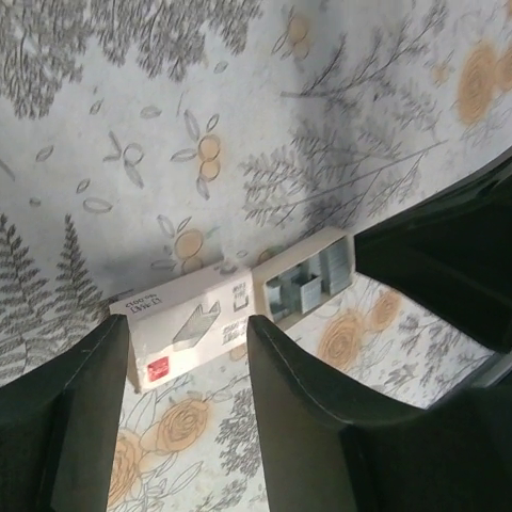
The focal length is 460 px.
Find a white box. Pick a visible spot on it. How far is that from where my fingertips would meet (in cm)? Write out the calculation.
Where the fingertips would meet: pixel (189, 318), depth ~ 14.9 cm
White box: pixel (189, 314), depth ~ 16.4 cm
Forward = object depth - fingertip depth = 16.4 - 14.9 = 1.5 cm
Right of the fingertips ~ 0.0 cm
Down from the fingertips ~ 0.0 cm
Distance = sqrt(forward**2 + right**2 + down**2) = sqrt(1.5**2 + 0.0**2 + 0.0**2) = 1.5 cm
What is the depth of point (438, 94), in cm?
24.7
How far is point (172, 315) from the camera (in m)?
0.160
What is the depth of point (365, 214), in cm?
23.8
